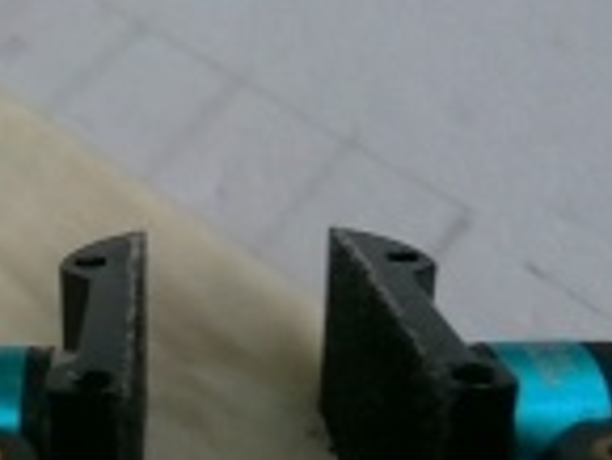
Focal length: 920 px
Prompt: Is pixel <82, 255> less than 8.2 inches from the camera?
A) Yes B) No
Response: A

Prompt: Quick check: how far is pixel <259, 61> from pixel <132, 365>?
A) 3.1 inches B) 1.7 inches
Response: A

Prompt: How far away from the viewer does pixel <500, 154> sit?
A) 2.1 inches B) 1.3 inches C) 5.5 inches D) 3.4 inches
Response: C

Prompt: I'd like the distance from the camera to pixel <259, 61>.
A) 17.8 inches B) 31.4 inches C) 10.1 inches D) 5.7 inches
Response: D

Prompt: Pixel <322, 31> is how far from the camera?
A) 5.9 inches B) 12.8 inches
Response: A

Prompt: Which is closest to the camera between pixel <132, 365> and pixel <563, 10>?
A) pixel <563, 10> B) pixel <132, 365>
Response: B

Prompt: Camera-to-pixel <436, 103> range?
A) 1.6 inches B) 3.7 inches C) 5.7 inches D) 2.4 inches
Response: C

Prompt: Say how far pixel <563, 10> is from pixel <82, 255>.
A) 8.0 inches B) 16.3 inches C) 3.9 inches
Response: C

